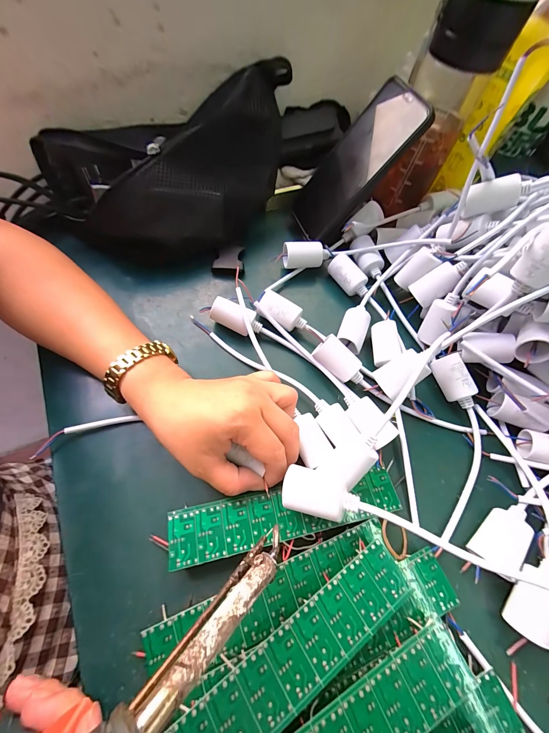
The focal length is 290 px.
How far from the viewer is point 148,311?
0.316 metres

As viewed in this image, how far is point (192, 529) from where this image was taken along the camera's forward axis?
21.8 cm

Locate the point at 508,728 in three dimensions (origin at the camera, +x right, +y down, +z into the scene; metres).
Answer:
(0.151, 0.233, 0.184)

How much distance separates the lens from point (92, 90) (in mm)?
293

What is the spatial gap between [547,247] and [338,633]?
0.999 ft

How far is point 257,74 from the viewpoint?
0.998 ft

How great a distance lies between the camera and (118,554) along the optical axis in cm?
22.2

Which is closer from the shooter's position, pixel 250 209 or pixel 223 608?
pixel 223 608

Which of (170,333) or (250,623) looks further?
(170,333)

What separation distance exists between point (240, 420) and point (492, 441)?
0.819 feet

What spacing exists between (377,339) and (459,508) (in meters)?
0.169

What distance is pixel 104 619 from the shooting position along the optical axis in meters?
0.206

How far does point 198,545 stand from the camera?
8.37 inches

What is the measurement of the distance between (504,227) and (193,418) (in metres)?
0.321

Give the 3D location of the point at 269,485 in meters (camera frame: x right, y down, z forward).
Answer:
(-0.004, 0.095, 0.229)

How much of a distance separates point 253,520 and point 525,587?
0.214 m

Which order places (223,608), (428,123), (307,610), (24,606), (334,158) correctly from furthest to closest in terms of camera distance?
(334,158)
(428,123)
(24,606)
(307,610)
(223,608)

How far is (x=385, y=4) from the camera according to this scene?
32.1cm

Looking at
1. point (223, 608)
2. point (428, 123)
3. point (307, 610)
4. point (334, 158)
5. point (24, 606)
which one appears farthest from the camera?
point (334, 158)

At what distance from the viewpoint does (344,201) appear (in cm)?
31.9

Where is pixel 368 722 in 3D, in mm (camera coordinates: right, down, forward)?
(56, 211, 171)

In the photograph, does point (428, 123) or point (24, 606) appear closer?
point (24, 606)

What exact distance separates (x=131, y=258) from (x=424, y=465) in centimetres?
37.5
